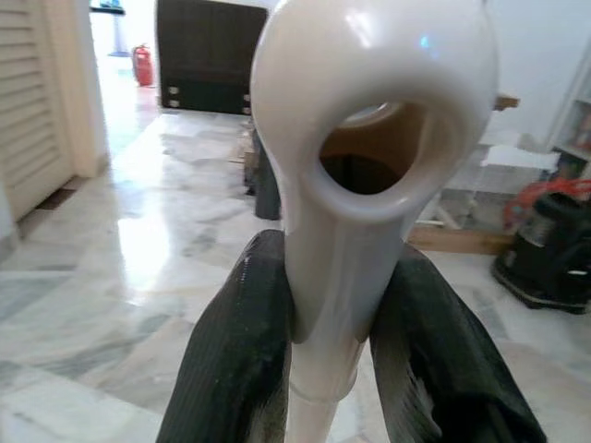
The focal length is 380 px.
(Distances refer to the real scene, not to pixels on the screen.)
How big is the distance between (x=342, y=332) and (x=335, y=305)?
0.011 m

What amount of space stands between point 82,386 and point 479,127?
1204 millimetres

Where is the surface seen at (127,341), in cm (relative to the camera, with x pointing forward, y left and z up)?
(114.1, 52.1, -36.6)

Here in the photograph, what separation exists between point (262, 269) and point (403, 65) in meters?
0.043

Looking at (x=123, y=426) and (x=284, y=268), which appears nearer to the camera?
(x=284, y=268)

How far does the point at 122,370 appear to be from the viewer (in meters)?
1.050

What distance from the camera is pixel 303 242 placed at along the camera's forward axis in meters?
0.064

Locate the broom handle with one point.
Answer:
[366,110]

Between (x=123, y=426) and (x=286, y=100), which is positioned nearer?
(x=286, y=100)

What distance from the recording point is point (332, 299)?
71 millimetres

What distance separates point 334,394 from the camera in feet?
0.361

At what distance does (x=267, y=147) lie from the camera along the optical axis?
64mm

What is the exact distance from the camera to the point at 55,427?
907 mm

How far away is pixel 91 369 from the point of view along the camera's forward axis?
1042 mm

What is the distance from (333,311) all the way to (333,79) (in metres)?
0.043

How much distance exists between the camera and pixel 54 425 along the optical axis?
2.986ft

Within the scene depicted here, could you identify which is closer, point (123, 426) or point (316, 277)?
point (316, 277)

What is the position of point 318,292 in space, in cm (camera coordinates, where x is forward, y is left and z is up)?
(7.0, -0.4, -1.3)
